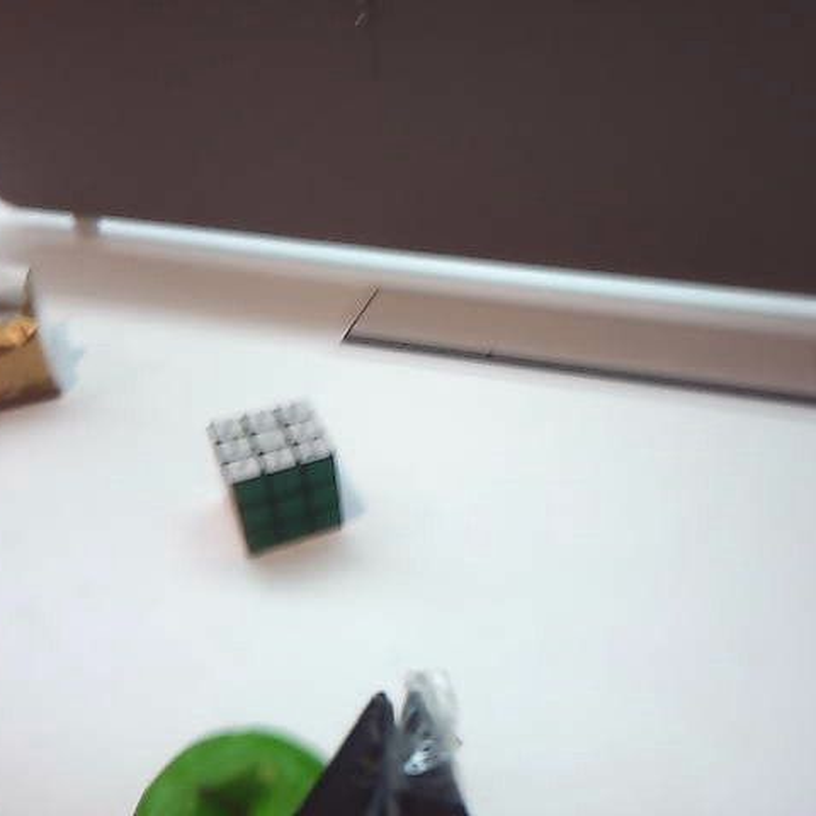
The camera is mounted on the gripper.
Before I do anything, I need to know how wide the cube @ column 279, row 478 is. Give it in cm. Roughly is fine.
6 centimetres.
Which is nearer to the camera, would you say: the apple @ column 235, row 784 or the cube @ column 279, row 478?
The apple.
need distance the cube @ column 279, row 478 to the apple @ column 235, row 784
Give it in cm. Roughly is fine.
18 centimetres.
